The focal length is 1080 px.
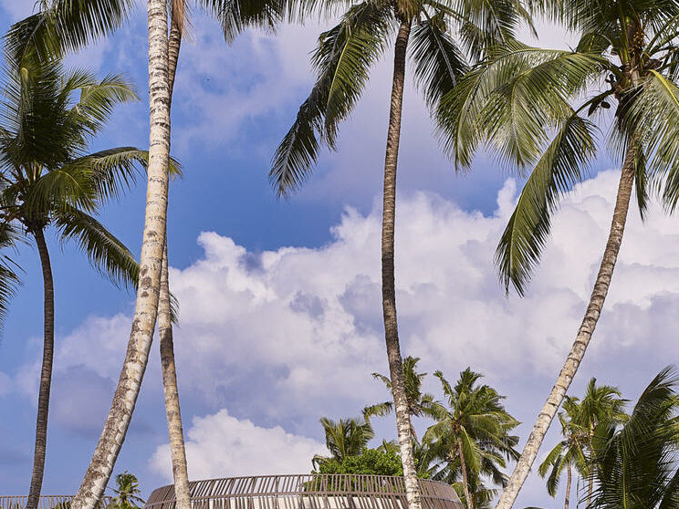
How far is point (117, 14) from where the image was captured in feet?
45.5

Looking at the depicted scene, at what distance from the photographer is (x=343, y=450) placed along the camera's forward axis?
3365 centimetres

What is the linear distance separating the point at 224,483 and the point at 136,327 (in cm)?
1143

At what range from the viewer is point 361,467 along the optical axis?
26.4m

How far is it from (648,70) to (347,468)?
16.5 metres

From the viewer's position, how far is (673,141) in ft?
34.3

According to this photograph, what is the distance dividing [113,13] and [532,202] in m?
5.81

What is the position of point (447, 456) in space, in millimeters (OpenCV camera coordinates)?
(3323, 6301, 33934)

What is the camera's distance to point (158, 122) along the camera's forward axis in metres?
8.37

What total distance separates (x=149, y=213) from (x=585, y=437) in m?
27.0

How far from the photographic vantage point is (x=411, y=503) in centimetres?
1319

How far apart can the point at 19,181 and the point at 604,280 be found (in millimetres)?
8841

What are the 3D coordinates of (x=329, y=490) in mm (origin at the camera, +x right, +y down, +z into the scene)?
(-194, 4001, 18304)

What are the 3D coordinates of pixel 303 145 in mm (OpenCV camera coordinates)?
(-530, -1548, 15473)

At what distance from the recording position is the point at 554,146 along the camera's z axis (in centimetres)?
1320

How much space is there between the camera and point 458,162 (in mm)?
12788

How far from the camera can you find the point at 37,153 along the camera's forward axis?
52.3 feet

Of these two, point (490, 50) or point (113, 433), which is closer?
point (113, 433)

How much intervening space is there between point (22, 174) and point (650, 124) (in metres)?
9.59
